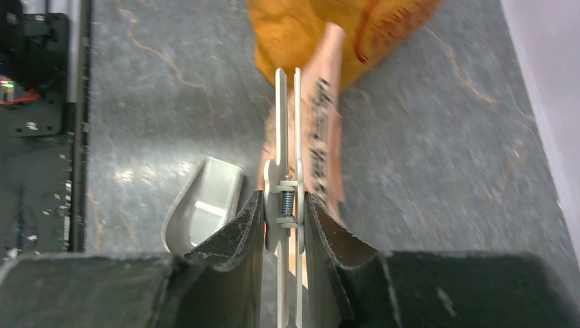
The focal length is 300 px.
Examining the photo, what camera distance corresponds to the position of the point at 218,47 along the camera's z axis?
0.473 m

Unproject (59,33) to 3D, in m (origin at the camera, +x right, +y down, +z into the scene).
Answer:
(-0.355, -0.204, 0.452)

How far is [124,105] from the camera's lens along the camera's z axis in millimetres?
443

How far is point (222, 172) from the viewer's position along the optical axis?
0.405m

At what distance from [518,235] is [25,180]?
0.719m

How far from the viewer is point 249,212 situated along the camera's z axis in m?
0.113

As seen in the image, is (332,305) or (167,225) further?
(167,225)

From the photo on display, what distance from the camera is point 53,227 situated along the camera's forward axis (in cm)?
39.8

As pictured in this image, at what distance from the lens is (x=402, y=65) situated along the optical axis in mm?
487

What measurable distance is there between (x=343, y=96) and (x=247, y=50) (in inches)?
6.70

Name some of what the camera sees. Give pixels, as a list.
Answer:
- cream spring clip (282, 137)

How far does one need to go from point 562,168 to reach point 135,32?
28.03 inches

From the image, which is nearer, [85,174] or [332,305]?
[332,305]

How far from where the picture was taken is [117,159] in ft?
1.395

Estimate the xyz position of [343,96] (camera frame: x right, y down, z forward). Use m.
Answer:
(0.087, -0.108, 0.469)

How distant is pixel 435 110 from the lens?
474 millimetres

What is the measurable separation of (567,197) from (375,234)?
0.312m

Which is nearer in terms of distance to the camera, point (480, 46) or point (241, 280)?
point (241, 280)
